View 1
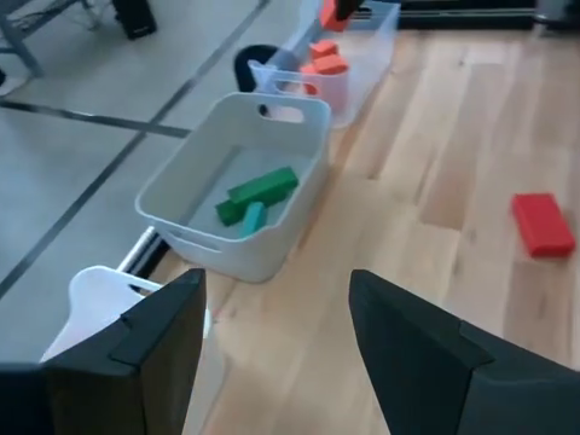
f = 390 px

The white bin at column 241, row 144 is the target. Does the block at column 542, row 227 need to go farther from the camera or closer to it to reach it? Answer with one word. farther
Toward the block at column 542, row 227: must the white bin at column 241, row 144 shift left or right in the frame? right
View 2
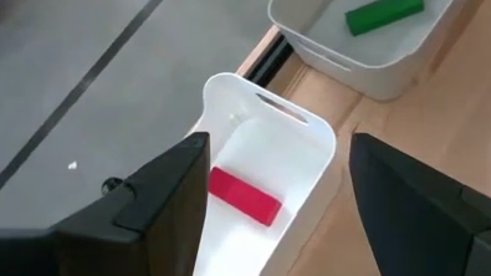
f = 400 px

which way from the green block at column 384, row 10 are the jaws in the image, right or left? left
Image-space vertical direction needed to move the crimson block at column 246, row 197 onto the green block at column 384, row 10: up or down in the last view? up
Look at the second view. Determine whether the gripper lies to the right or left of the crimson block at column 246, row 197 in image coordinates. right
